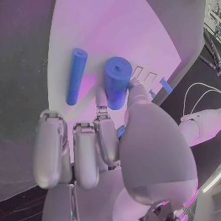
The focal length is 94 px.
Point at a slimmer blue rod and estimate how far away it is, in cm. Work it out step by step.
Location: (76, 76)
Opposite edges: (70, 104), (81, 49)
Size in pixels = √((81 − 70)² + (104 − 49)²) = 56 px
Real size ≈ 4.8 cm
Distance from the camera = focal length × real size / size in pixels = 94 × 4.8 / 56 = 8.1 cm
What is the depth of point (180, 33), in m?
0.16
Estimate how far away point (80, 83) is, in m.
0.09
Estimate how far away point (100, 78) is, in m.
0.12
